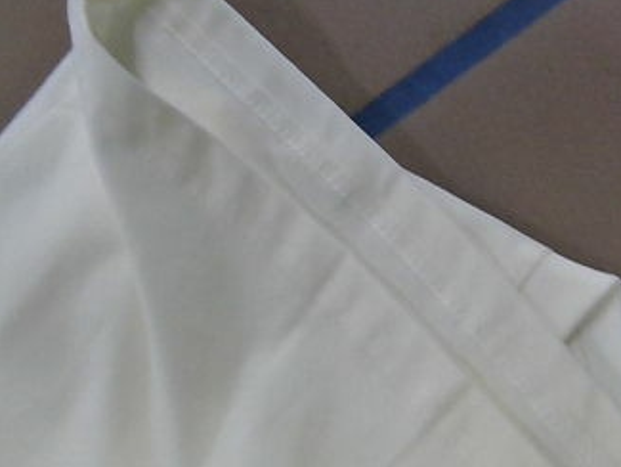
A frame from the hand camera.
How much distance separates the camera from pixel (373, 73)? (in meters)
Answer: about 0.273m
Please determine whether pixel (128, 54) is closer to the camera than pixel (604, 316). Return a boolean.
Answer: false
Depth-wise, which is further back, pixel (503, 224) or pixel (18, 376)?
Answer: pixel (18, 376)
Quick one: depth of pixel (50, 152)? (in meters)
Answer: about 0.305m
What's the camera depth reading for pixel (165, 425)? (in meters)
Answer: about 0.291m
